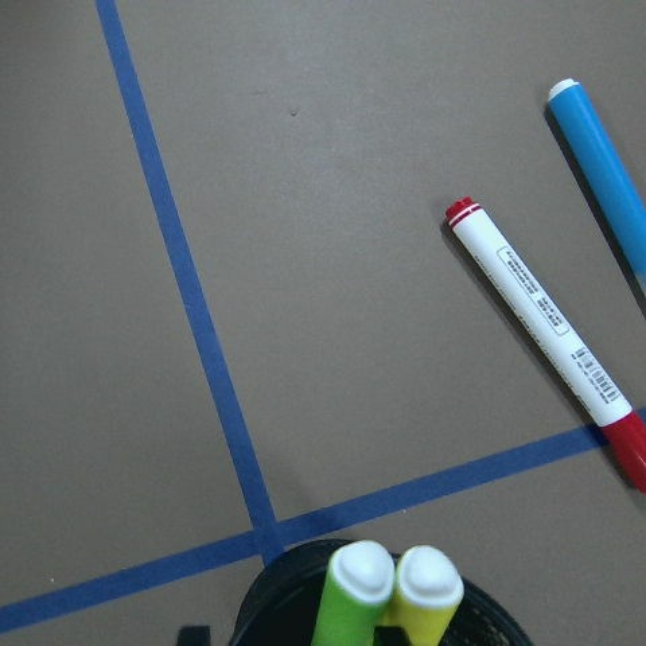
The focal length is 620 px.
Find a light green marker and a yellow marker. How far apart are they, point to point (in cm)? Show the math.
Light green marker: at (351, 602), depth ≈ 14.9 cm
Yellow marker: at (425, 602), depth ≈ 14.6 cm
Difference in the image plane ≈ 1.7 cm
Depth difference = 14.9 - 14.6 = 0.3 cm
Straight-line distance = sqrt(difference in the image plane^2 + depth difference^2) = sqrt(1.7^2 + 0.3^2) = 1.7 cm
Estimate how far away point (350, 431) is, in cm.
26.5
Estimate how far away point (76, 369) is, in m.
0.276
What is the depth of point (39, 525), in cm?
26.0
